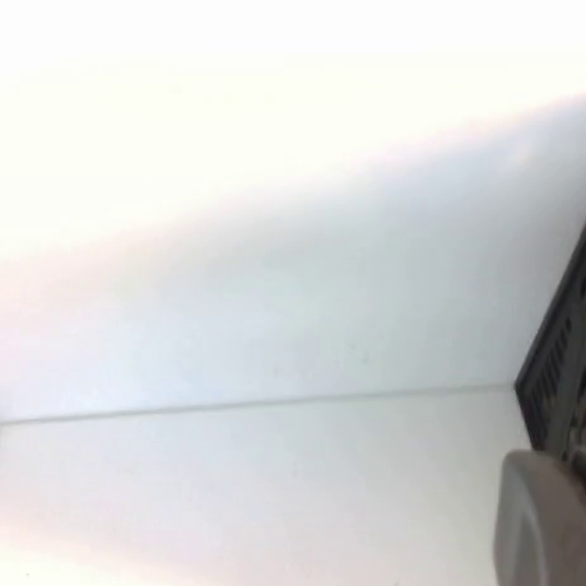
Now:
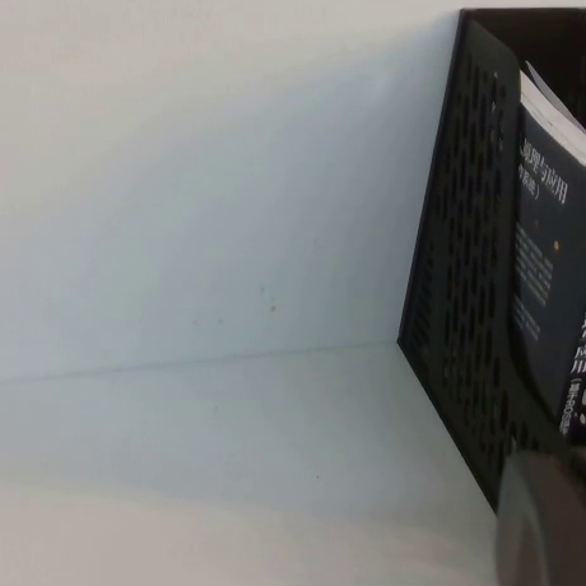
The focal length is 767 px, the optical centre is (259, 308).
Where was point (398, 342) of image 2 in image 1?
[515, 387]
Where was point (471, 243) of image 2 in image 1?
out of view
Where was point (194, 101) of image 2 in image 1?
[277, 181]
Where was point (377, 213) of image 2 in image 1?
[502, 277]
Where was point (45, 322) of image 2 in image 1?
[115, 371]
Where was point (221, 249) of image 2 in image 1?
[308, 311]
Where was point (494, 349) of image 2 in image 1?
out of view
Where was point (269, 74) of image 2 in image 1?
[374, 151]
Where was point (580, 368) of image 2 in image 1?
out of view
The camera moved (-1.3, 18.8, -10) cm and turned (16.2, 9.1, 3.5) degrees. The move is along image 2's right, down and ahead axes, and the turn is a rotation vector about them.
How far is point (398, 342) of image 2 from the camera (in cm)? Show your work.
In image 1: (515, 387)
Lens distortion: small
Corrected for the turn = (515, 387) rotated by (-16.2, -9.1, -3.5) degrees = (409, 598)
Disparity in y = 598 - 342 = 256 px
Pixels from centre = 598 - 308 = 290 px
Depth = (focal length × move down - pixels from centre × move ahead) / disparity = (767 × 18.8 - 290 × (-10)) / 256 = (14419.6 - (-2900)) / 256 = 17319.6 / 256 = 67.7 cm
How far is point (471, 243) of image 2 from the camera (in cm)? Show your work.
In image 1: out of view, so can't triangulate
Depth by eye ≈ 52.1 cm
